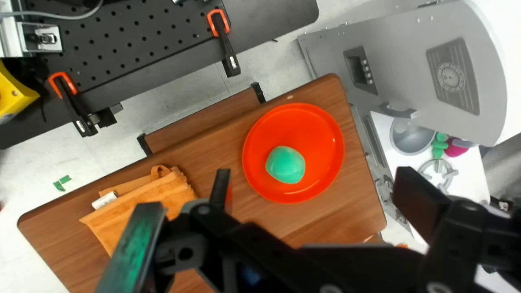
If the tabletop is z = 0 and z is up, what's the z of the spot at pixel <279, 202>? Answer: Approximately 2.1 cm
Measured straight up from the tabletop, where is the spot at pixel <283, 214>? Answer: Approximately 0.0 cm
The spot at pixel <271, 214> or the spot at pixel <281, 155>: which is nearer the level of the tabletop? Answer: The spot at pixel <271, 214>
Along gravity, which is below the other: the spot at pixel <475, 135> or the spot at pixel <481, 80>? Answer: The spot at pixel <475, 135>
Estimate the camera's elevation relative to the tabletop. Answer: Approximately 49.8 cm
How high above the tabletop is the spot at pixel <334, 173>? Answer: Approximately 1.7 cm
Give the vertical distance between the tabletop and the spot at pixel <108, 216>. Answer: Approximately 2.1 cm
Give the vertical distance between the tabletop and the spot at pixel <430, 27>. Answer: Approximately 2.2 cm
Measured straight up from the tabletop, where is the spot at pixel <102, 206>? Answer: Approximately 1.9 cm
